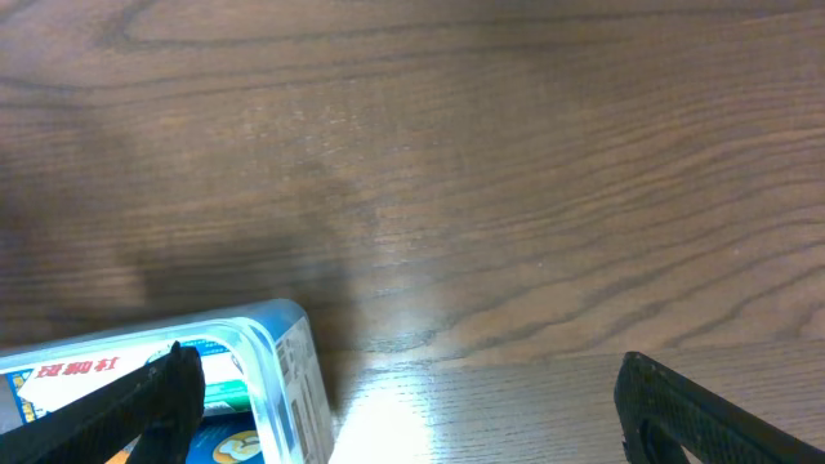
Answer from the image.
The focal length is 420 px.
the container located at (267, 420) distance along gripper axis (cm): 5.1
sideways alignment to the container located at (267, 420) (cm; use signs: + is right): -5.9
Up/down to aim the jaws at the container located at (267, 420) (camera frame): down
